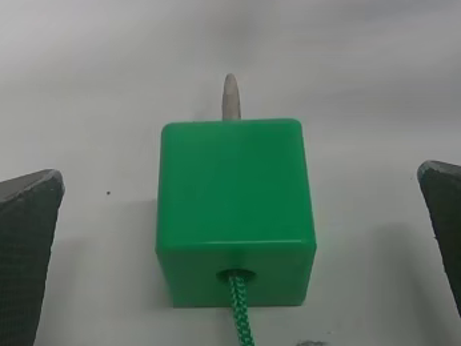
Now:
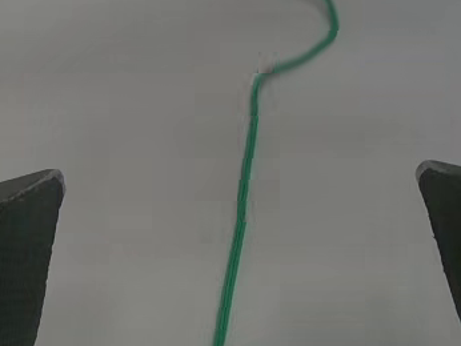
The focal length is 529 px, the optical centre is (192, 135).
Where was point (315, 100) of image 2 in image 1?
out of view
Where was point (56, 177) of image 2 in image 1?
on the gripper
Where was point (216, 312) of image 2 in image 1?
out of view
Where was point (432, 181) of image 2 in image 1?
on the gripper
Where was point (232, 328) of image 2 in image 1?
out of view
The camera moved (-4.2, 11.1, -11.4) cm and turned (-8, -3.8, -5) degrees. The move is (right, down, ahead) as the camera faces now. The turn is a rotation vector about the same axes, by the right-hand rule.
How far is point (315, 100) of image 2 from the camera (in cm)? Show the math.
Same point in image 1: out of view, so can't triangulate
Depth: about 17.9 cm
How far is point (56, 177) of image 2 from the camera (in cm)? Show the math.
Same point in image 1: it moves with the camera, so can't triangulate
Depth: about 9.6 cm
